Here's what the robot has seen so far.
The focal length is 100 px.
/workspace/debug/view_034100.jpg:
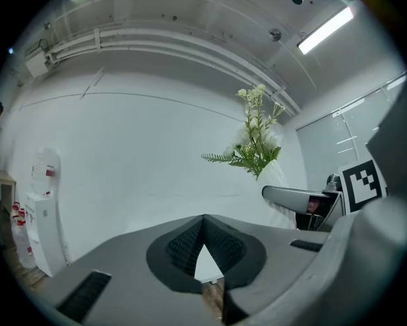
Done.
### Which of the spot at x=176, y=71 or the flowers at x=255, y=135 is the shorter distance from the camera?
the flowers at x=255, y=135

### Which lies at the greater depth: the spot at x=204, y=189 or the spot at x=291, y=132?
the spot at x=291, y=132

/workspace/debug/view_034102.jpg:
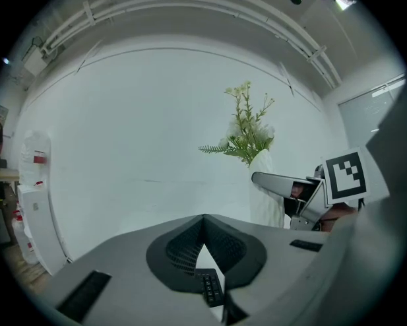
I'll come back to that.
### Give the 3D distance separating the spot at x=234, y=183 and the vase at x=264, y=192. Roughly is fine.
17 in

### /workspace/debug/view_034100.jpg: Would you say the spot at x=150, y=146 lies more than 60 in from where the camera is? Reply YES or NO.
NO

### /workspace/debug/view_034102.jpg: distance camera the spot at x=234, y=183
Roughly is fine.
23 in

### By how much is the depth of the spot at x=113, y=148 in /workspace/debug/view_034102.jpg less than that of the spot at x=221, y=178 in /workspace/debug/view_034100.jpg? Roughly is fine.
28 in

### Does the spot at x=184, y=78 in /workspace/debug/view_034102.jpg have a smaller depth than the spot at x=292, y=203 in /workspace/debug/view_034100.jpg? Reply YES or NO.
NO

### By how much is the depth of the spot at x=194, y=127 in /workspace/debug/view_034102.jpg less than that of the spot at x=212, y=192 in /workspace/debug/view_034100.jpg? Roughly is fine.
21 in

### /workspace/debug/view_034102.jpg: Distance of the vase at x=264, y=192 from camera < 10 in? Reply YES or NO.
YES

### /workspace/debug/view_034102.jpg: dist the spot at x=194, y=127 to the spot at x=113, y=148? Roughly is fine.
20 in

